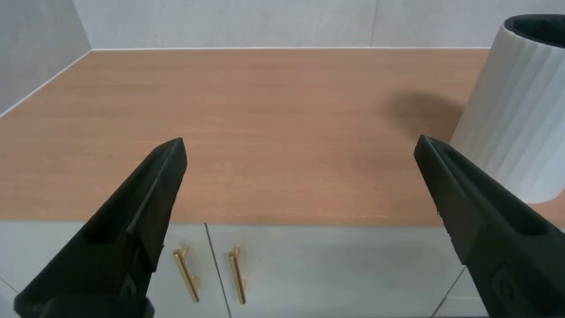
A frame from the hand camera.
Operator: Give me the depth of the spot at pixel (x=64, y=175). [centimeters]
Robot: 44.9 centimeters
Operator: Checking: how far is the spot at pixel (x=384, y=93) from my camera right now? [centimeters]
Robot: 65.3 centimeters
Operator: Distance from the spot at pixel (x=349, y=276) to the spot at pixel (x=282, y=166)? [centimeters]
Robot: 21.3 centimeters
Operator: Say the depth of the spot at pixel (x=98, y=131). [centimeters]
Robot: 53.8 centimeters
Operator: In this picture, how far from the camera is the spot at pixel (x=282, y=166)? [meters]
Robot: 0.464 meters
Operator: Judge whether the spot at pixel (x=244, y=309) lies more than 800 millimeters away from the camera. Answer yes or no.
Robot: no
